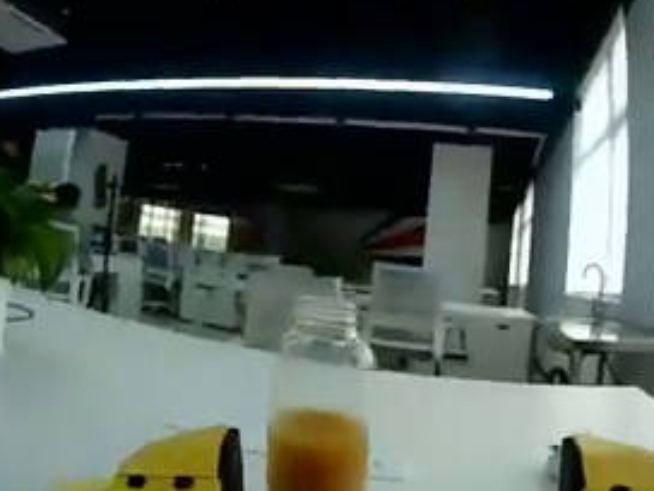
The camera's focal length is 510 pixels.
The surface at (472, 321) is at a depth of 3.01 m.
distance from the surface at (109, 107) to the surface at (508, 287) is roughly 4.79 m
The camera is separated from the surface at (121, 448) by 0.50 m.
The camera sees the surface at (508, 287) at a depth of 4.89 m.
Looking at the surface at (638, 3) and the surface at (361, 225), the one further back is the surface at (361, 225).
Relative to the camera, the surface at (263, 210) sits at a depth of 5.27 m.
